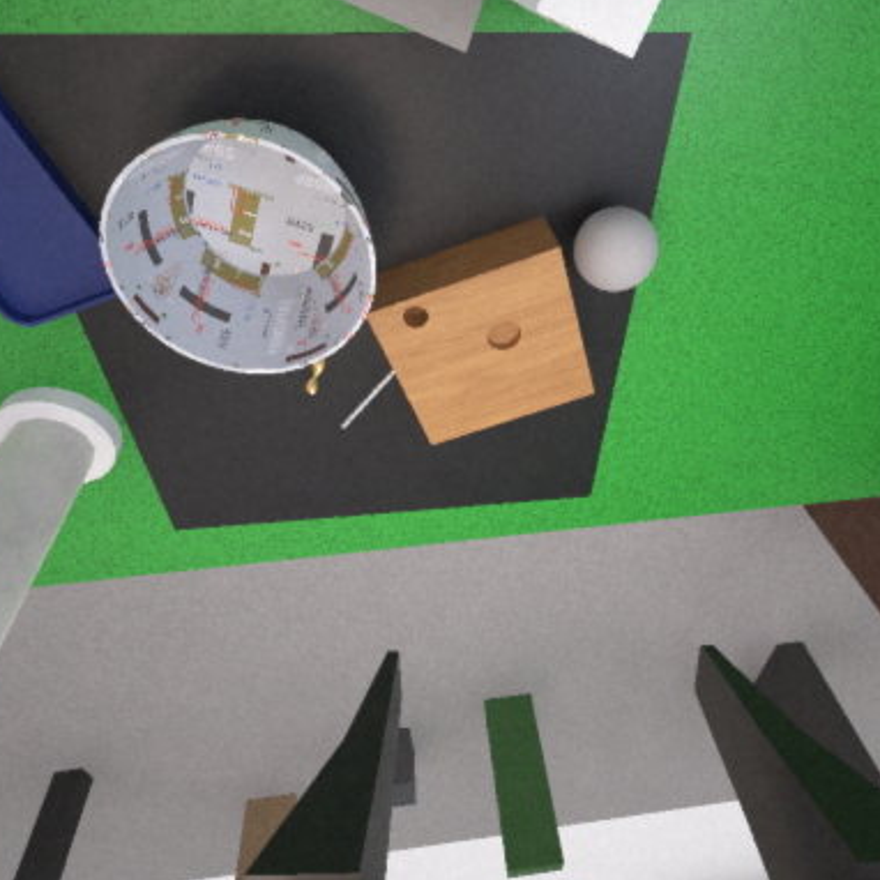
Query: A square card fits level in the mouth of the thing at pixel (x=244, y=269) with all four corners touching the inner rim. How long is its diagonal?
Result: 13.5 cm
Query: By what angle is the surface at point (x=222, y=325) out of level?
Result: 80 degrees
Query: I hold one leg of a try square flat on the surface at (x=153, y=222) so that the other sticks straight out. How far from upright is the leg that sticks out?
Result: 77 degrees
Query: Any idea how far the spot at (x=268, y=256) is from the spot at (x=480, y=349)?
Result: 16.0 cm
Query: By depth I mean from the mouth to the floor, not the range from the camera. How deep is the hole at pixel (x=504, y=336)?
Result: 0.8 cm
